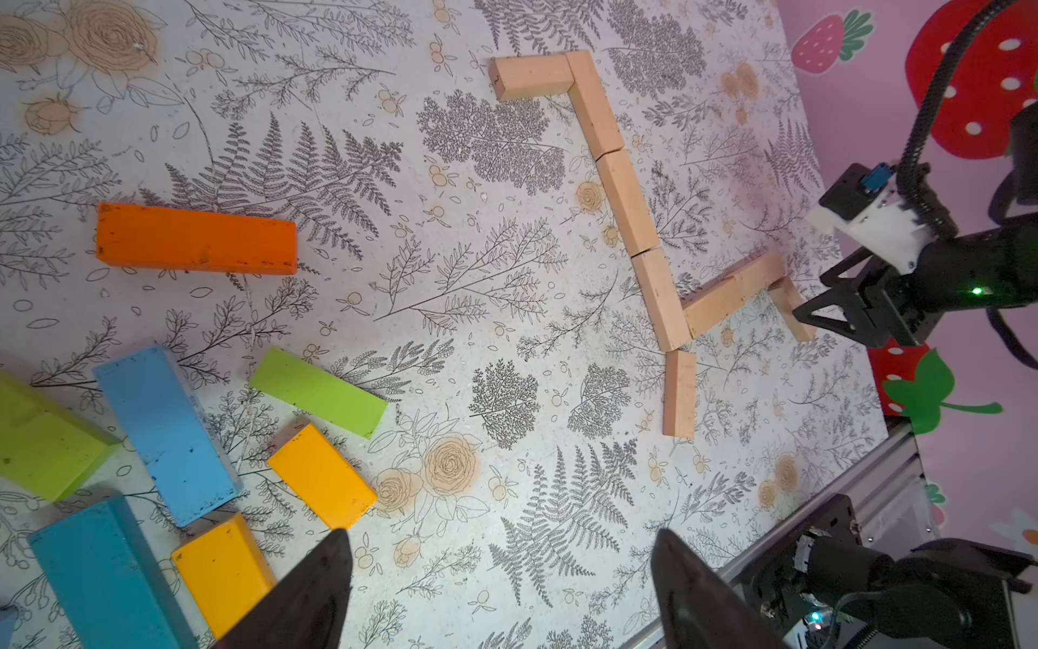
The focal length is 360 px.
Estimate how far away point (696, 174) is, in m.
0.391
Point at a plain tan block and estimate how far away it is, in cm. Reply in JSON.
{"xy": [618, 174], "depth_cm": 33.1}
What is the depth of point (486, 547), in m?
0.259
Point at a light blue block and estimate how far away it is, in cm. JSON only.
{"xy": [157, 409], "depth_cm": 18.7}
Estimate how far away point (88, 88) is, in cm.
20.0
